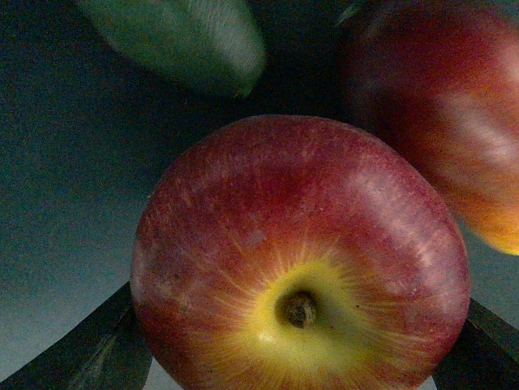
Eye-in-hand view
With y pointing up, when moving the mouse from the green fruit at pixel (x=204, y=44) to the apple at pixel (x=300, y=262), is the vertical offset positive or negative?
Negative.

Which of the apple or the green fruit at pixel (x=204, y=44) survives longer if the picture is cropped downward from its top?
The apple.

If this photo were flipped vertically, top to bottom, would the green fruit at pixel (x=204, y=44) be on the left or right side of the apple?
Left.

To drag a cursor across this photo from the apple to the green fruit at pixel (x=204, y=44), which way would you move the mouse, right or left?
Left.

